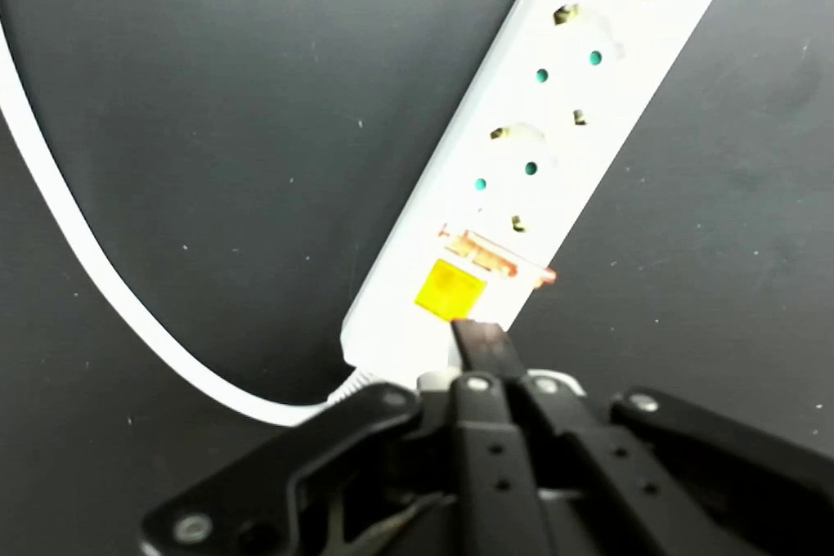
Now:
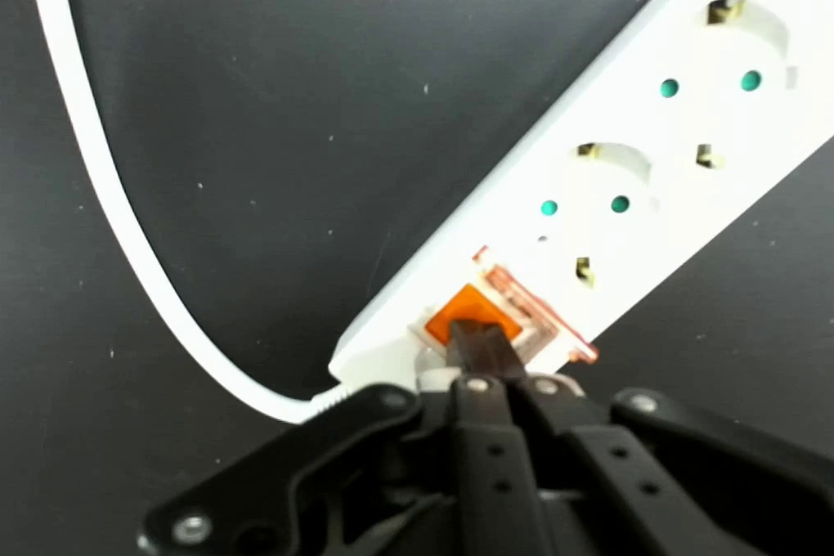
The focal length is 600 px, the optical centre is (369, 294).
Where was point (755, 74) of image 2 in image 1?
[596, 53]
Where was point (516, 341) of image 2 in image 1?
[483, 296]
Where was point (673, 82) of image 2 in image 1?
[543, 71]
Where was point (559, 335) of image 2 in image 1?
[521, 271]
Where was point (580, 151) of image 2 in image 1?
[492, 136]
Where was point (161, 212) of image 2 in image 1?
[152, 278]
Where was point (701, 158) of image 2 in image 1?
[577, 120]
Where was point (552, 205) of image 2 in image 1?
[482, 182]
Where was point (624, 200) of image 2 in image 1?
[532, 165]
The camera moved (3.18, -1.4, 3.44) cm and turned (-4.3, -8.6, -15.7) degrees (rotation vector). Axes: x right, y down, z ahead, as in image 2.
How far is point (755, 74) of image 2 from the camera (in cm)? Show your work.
Match in image 1: (596, 53)
Lens distortion: small
Without the rotation = (596, 53) rotated by (4.3, 8.6, 15.7) degrees = (787, 70)
Parallax in x = 787 - 755 = 32 px
Pixels from centre = 787 - 369 = 418 px
Depth = (focal length · move right - pixels from centre · move ahead) / parallax = (600 · 3.18 - 418 · 3.44) / 32 = (1908 - 1437.92) / 32 = 470.08 / 32 = 14.7 cm
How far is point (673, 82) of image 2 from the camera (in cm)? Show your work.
Match in image 1: (543, 71)
Lens distortion: small
Without the rotation = (543, 71) rotated by (4.3, 8.6, 15.7) degrees = (719, 76)
Parallax in x = 719 - 673 = 46 px
Pixels from centre = 719 - 369 = 350 px
Depth = (focal length · move right - pixels from centre · move ahead) / parallax = (600 · 3.18 - 350 · 3.44) / 46 = (1908 - 1204) / 46 = 704 / 46 = 15.3 cm
